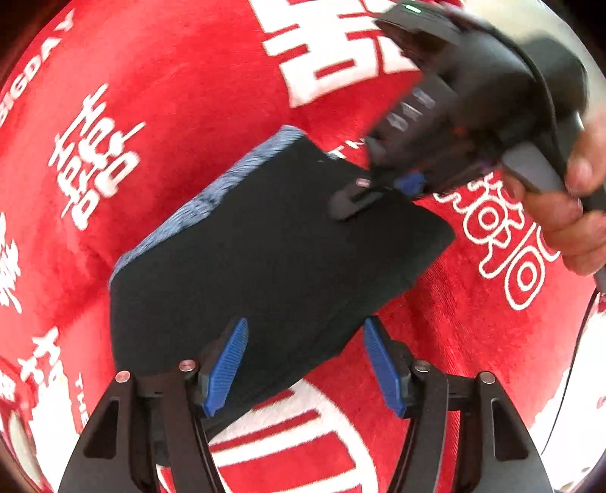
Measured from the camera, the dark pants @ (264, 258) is 166 millimetres away.
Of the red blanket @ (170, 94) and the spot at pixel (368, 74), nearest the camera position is the red blanket @ (170, 94).
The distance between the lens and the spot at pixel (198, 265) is 178 millimetres.
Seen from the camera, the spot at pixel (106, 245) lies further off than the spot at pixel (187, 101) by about 60 millimetres.
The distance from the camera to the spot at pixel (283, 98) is 251 millimetres.
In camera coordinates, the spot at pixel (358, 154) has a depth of 284 millimetres.
